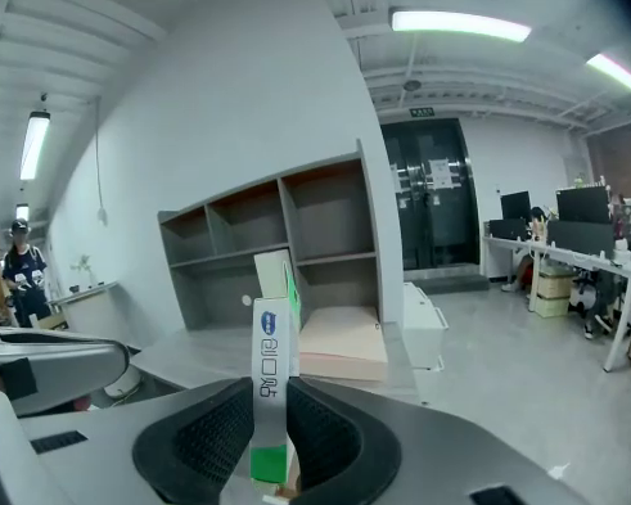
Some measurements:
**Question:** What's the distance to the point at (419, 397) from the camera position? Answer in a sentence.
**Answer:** The point at (419, 397) is at a depth of 337 mm.

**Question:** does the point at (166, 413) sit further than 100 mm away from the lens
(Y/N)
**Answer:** N

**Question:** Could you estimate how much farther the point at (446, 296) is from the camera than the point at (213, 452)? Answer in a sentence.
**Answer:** The distance from the camera to the point at (446, 296) exceeds that to the point at (213, 452) by 2558 mm.

